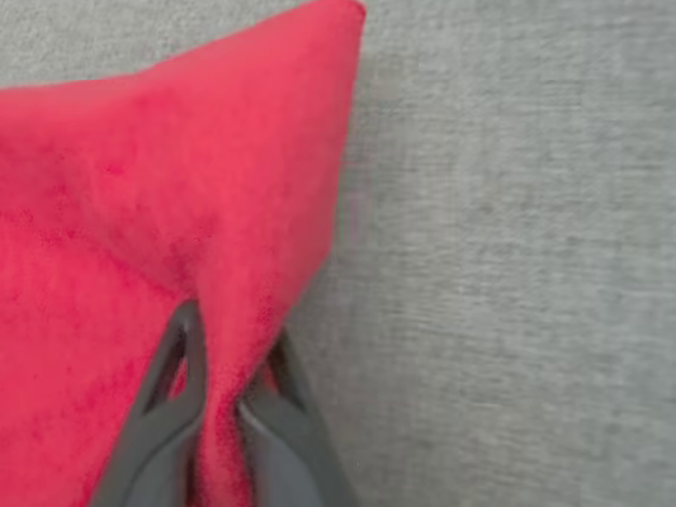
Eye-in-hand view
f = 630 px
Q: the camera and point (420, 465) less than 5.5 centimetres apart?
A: no
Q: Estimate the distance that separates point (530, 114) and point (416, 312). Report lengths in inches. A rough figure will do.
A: 2 inches
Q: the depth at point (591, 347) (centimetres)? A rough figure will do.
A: 11 centimetres
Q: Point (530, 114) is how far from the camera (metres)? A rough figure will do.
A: 0.13 metres
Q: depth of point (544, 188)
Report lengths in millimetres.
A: 123 millimetres
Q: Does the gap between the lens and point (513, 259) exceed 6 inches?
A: no
